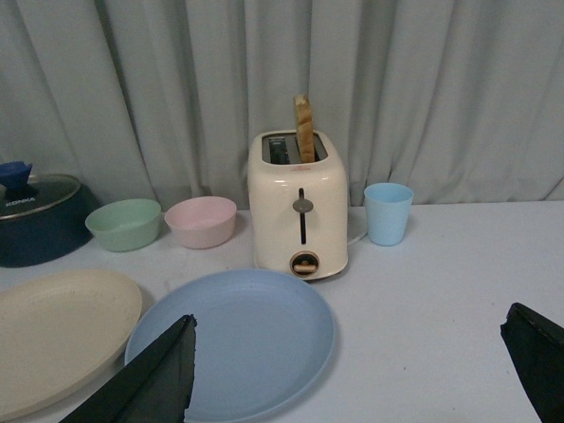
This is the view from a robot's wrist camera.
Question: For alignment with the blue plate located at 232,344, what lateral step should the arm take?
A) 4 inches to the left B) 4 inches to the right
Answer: A

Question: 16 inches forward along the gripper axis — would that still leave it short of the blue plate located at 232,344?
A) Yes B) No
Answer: B

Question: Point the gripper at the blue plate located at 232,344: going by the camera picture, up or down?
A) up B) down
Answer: B

